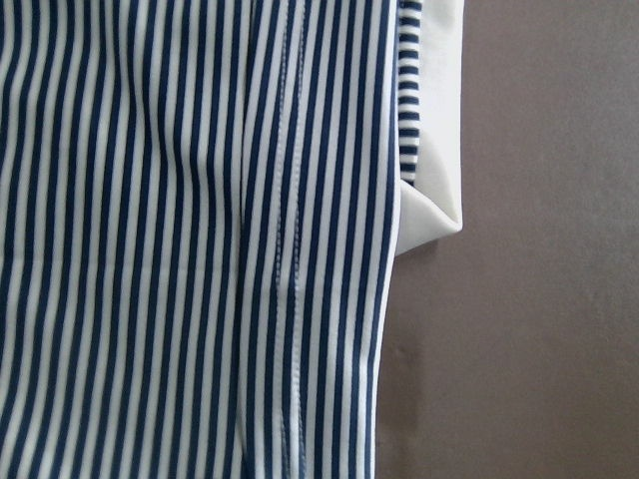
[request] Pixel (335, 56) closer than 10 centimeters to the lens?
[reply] No
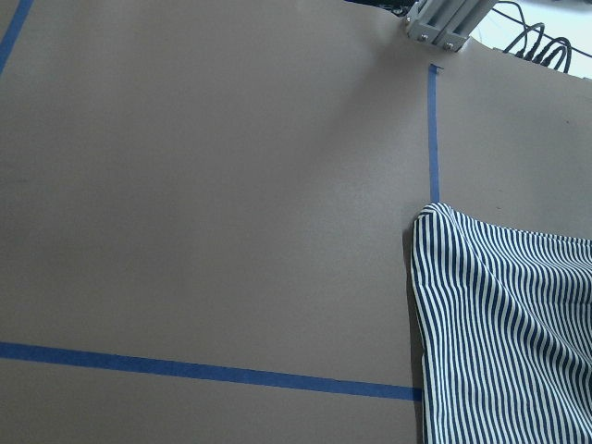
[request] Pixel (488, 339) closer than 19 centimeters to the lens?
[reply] No
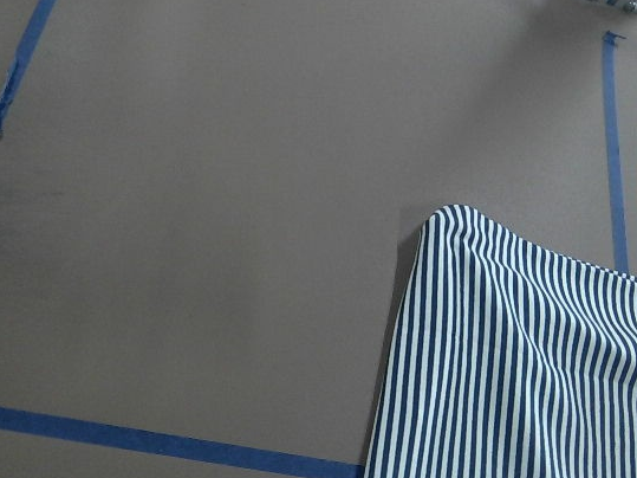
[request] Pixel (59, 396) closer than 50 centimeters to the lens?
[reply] Yes
